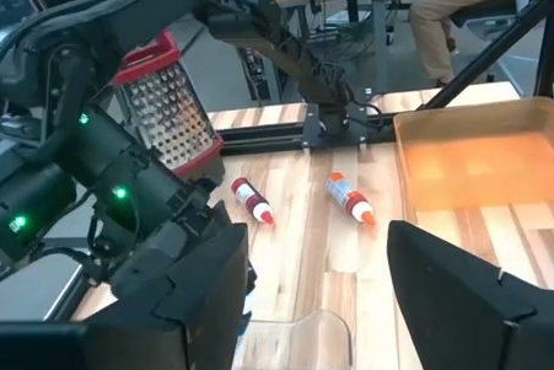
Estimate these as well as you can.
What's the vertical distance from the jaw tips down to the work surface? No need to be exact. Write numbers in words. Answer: Thirty-seven centimetres.
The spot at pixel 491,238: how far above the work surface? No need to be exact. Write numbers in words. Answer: Zero centimetres.
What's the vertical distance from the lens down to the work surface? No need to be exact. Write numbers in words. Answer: Forty-five centimetres.
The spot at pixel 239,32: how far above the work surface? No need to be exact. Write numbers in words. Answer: Thirty-one centimetres.
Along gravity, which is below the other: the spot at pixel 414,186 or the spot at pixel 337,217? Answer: The spot at pixel 337,217.
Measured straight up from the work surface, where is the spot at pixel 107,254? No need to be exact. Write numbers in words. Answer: Twenty-three centimetres.
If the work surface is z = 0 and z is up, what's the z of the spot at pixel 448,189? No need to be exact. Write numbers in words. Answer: Four centimetres.
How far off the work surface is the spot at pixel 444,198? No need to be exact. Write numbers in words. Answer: Two centimetres.
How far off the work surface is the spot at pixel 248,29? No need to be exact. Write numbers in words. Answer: Thirty-one centimetres.
